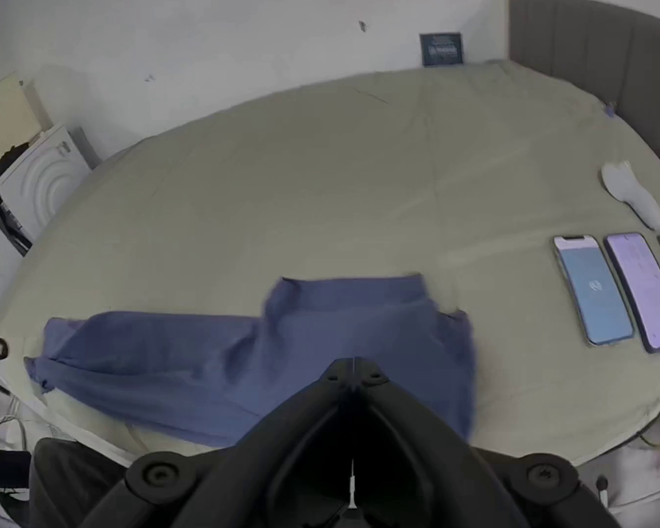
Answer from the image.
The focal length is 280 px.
The point at 323,98 to the point at 259,125, how far?
[A] 33.3 centimeters
[B] 13.3 centimeters
[C] 8.4 centimeters
[D] 21.0 centimeters

D

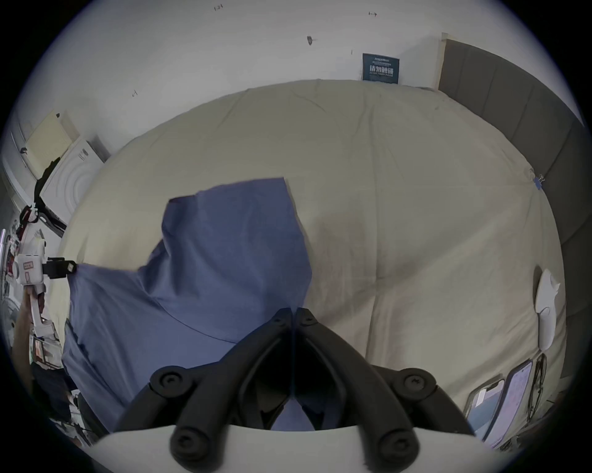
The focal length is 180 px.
The point at 239,313 to the point at 298,146, how far?
[A] 16.4 centimeters
[B] 24.0 centimeters
[C] 35.2 centimeters

B

